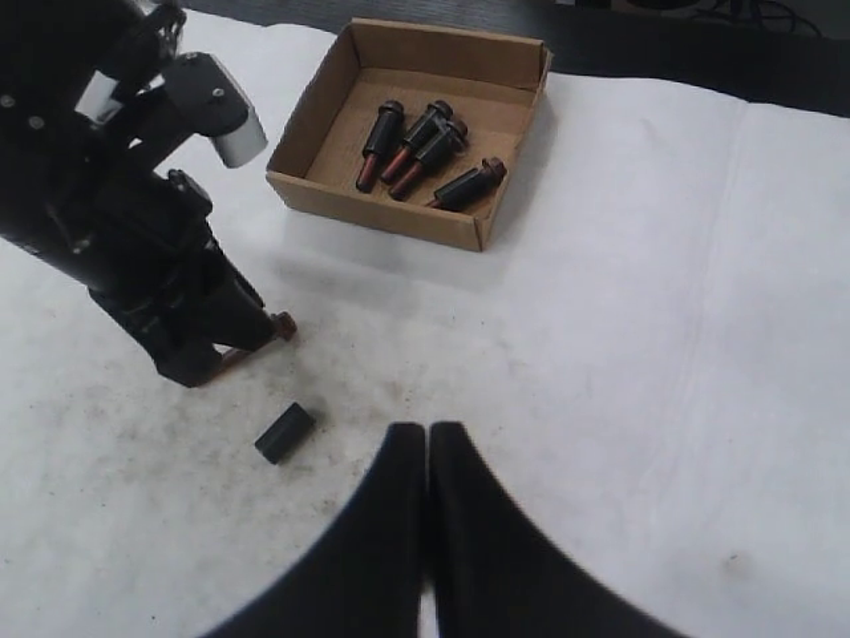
Tell me if the brown cardboard box at [492, 76] would slide into a 8 centimetres opening without touching the sides.
(A) No
(B) Yes
Answer: A
What's the distance to the brown cardboard box at [492, 76] from the camera position?
(A) 48 centimetres
(B) 25 centimetres
(C) 93 centimetres
(D) 13 centimetres
Answer: A
